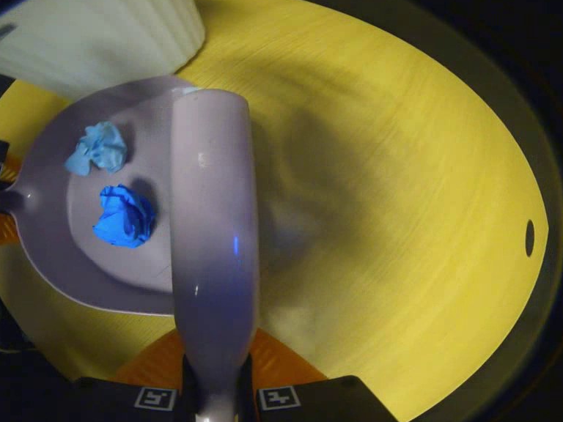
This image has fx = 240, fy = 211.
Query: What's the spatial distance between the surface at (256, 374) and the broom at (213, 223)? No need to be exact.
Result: approx 8 cm
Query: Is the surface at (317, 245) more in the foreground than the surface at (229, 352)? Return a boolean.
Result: false
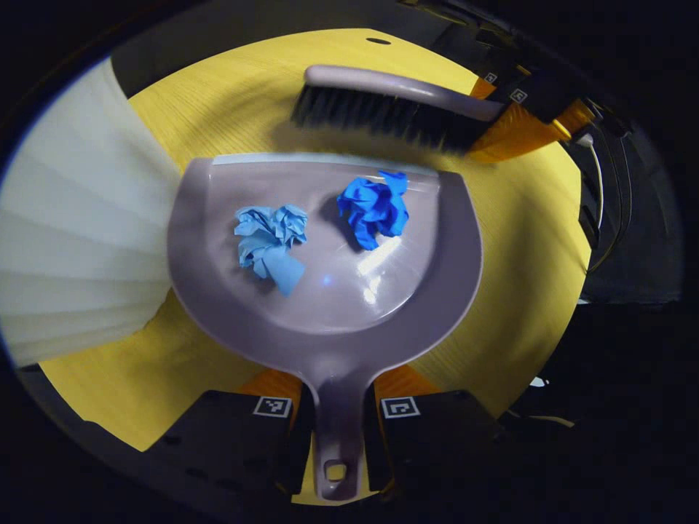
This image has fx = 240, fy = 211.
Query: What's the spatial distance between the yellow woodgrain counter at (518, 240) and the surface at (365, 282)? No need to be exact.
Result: approx 18 cm
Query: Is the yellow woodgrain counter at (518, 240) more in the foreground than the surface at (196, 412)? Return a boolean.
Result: false
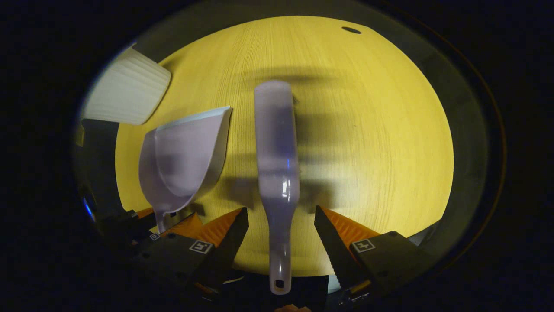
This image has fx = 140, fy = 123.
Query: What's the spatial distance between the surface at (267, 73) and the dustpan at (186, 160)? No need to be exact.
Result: approx 20 cm
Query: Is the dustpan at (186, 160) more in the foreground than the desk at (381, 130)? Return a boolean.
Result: false
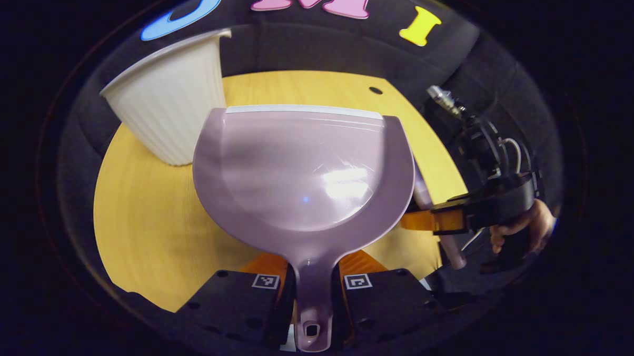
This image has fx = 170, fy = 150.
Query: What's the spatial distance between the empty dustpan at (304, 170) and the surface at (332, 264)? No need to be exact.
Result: approx 10 cm
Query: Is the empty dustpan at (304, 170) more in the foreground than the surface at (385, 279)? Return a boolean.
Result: false
